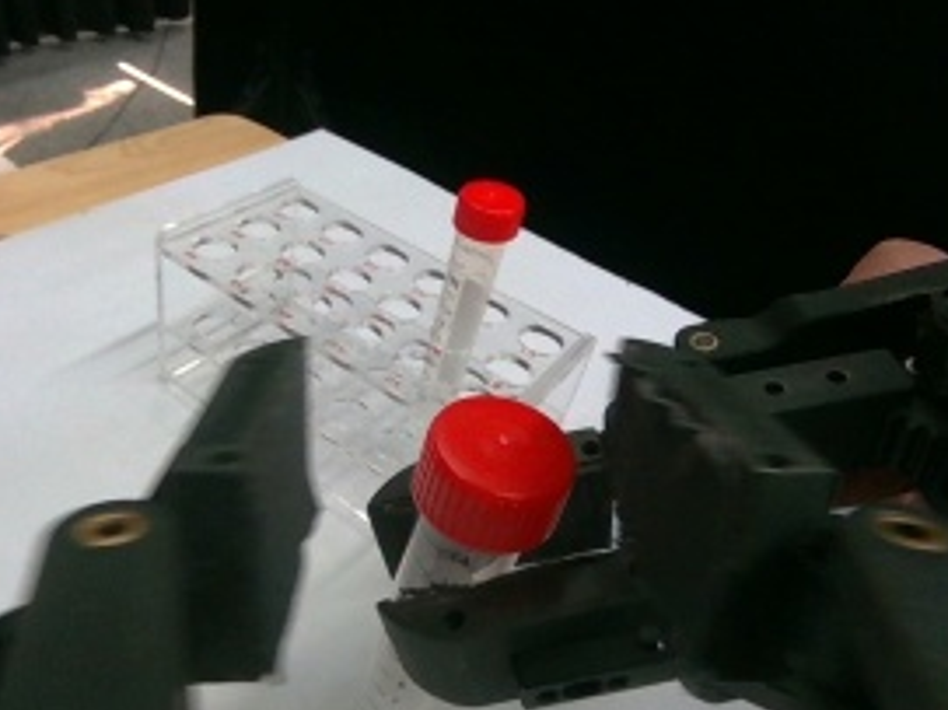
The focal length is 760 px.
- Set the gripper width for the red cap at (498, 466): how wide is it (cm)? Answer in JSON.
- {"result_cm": 2}
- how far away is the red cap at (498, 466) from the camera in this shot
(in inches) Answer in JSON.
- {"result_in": 4}
